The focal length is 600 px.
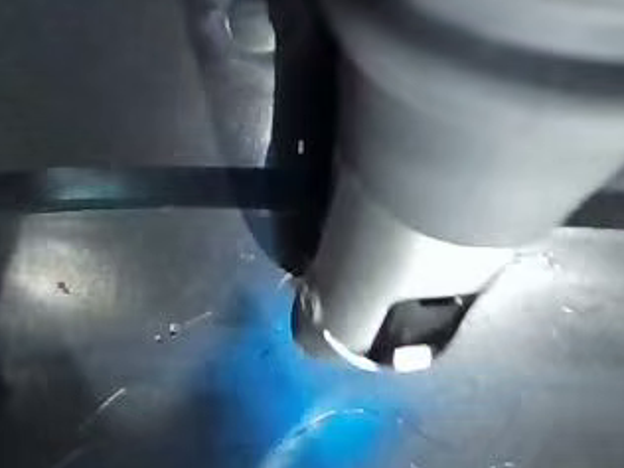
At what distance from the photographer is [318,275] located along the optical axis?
4.50 inches

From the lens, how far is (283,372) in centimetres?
14.0

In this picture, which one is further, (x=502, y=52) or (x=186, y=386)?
(x=186, y=386)

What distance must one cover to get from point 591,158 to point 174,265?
0.268 ft

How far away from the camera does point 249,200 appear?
0.12 metres

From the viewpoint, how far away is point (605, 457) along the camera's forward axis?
0.16 m

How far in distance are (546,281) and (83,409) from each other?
0.11 m

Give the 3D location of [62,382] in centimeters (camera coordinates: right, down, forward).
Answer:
(-5.3, 3.1, 13.2)

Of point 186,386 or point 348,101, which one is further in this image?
point 186,386

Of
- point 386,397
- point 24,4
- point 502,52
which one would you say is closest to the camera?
point 502,52

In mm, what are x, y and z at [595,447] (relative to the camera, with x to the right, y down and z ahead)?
(74, 55, 163)

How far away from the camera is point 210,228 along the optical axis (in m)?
0.12

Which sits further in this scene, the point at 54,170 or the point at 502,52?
the point at 54,170

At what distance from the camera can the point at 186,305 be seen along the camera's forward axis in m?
0.13

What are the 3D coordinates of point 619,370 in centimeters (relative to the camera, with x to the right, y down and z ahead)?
(7.7, 3.4, 15.5)

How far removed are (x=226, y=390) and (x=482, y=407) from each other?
6.6 cm

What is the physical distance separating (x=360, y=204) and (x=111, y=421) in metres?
0.08

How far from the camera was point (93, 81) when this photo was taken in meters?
0.11

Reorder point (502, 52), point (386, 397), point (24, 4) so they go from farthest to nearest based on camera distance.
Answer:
point (386, 397), point (24, 4), point (502, 52)

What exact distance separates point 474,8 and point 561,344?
10.8cm

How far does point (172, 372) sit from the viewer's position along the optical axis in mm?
133

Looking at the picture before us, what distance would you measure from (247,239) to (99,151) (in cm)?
3.4

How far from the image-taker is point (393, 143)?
78 mm
